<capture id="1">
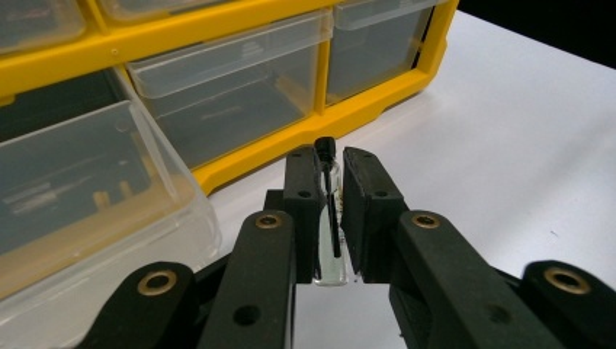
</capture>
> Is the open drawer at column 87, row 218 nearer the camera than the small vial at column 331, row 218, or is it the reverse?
the small vial
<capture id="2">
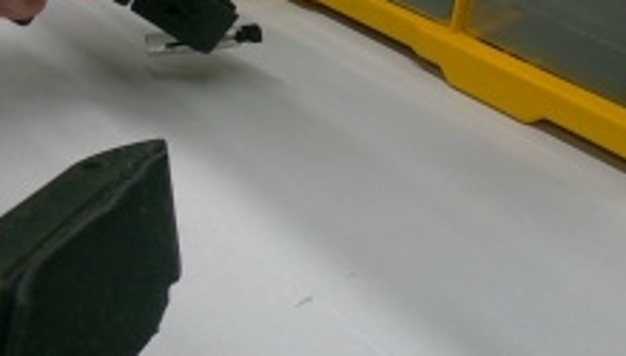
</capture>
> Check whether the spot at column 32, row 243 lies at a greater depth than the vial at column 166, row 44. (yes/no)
no
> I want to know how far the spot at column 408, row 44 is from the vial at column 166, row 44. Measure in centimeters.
about 12.6 cm
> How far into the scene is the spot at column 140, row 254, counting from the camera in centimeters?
about 8.4 cm
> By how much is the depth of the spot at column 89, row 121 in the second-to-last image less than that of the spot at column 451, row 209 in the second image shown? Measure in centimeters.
11.5 cm
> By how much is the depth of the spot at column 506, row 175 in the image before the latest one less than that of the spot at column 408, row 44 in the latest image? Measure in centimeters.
8.7 cm
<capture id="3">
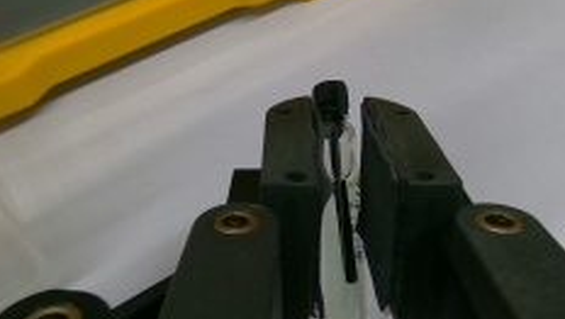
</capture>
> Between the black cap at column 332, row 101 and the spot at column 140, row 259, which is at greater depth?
the spot at column 140, row 259
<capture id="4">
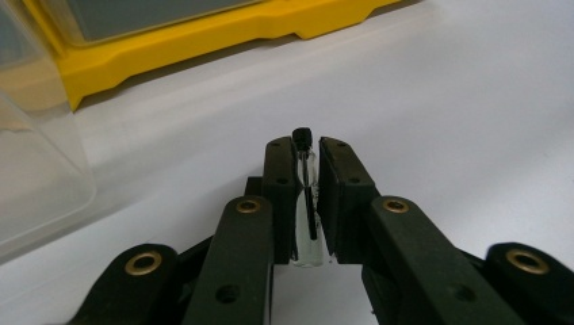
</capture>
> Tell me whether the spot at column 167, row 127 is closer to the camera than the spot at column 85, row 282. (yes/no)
no
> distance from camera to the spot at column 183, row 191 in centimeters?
about 12.9 cm
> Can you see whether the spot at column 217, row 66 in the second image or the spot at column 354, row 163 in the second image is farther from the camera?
the spot at column 217, row 66 in the second image
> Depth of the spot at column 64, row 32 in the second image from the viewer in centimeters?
about 33.7 cm
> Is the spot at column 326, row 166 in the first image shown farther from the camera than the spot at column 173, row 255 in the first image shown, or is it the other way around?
the spot at column 173, row 255 in the first image shown
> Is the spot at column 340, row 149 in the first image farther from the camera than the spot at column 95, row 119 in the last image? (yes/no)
yes
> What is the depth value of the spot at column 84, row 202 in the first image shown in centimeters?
about 14.9 cm
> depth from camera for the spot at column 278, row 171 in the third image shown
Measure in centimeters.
about 8.2 cm
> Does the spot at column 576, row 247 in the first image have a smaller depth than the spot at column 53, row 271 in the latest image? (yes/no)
no
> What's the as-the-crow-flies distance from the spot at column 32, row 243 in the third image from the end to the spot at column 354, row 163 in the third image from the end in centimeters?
about 19.8 cm
